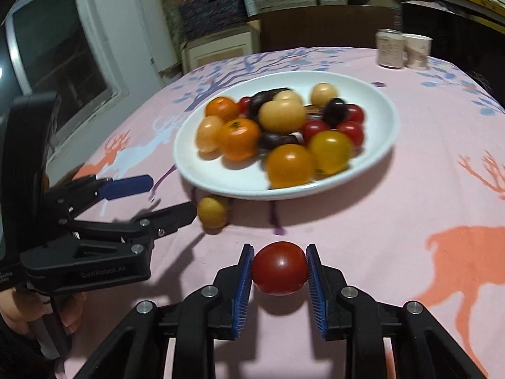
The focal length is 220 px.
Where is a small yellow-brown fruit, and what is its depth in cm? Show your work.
Location: (212, 211)
Opposite edges: (213, 195), (213, 229)
Apparent size = 229 - 195 = 34 px
Physical size ~ 2.8 cm
Depth = focal length * physical size / apparent size = 220 * 2.8 / 34 = 18.1 cm
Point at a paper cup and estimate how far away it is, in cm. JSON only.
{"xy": [418, 52], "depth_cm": 34.2}
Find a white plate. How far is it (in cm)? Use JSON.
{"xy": [379, 109], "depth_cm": 22.6}
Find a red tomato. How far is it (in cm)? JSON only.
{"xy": [279, 268], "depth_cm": 10.8}
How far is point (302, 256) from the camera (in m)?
0.115
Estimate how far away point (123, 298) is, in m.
0.145
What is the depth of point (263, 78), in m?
0.317
